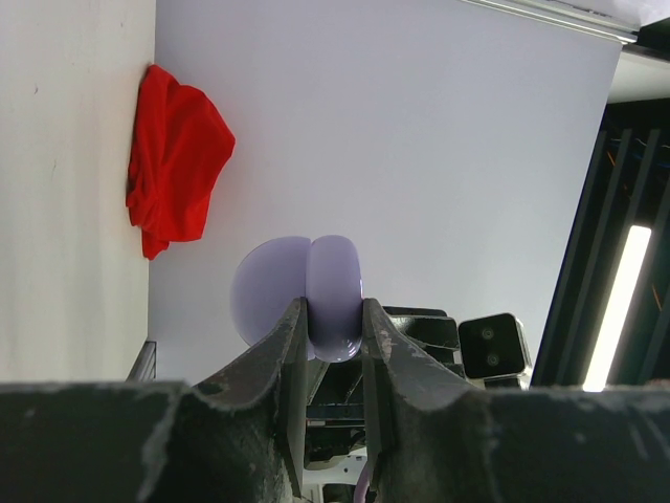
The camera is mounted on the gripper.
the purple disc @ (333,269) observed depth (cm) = 13.9
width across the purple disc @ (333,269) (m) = 0.018
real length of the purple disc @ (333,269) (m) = 0.045
